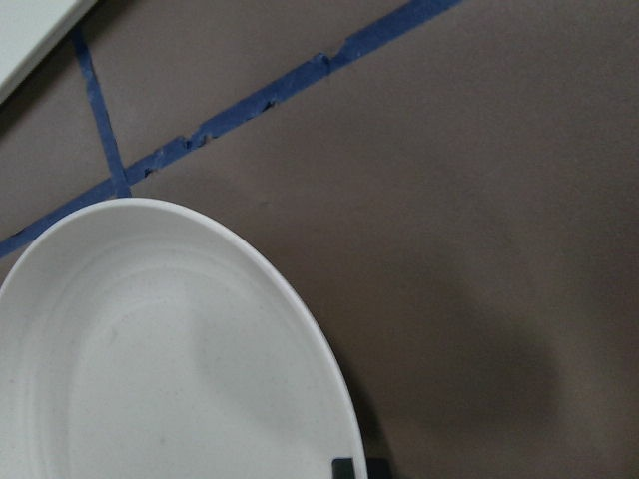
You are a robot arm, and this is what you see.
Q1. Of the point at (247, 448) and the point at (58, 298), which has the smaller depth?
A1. the point at (247, 448)

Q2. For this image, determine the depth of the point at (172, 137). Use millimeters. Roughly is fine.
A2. roughly 222 mm

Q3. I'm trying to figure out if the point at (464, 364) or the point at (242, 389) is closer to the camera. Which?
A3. the point at (464, 364)

